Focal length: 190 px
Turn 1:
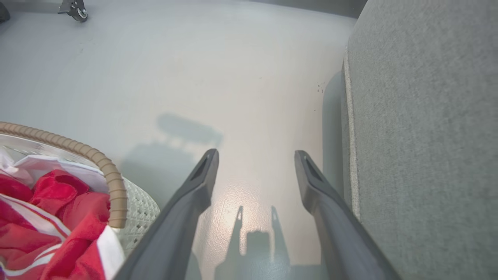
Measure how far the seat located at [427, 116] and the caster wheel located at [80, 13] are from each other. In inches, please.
29.5 inches
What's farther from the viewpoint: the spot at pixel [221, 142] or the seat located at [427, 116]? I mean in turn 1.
The spot at pixel [221, 142]
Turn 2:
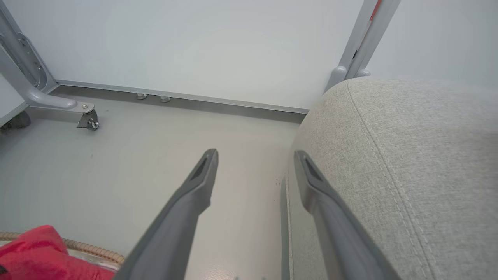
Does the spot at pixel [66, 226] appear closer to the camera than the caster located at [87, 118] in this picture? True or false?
True
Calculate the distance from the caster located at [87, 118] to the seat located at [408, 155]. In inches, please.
32.4 inches
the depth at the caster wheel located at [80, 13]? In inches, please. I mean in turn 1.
18.6 inches
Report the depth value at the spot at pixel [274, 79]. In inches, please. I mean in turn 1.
16.6 inches
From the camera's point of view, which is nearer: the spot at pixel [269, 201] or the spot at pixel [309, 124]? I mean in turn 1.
The spot at pixel [269, 201]
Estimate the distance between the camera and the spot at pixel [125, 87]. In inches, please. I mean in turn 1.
15.8 inches
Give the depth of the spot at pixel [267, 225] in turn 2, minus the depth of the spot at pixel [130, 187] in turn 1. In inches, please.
11.6 inches
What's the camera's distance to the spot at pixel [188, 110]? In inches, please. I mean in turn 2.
30.2 inches
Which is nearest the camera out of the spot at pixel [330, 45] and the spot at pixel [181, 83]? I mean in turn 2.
The spot at pixel [330, 45]
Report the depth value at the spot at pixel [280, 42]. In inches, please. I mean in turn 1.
18.6 inches
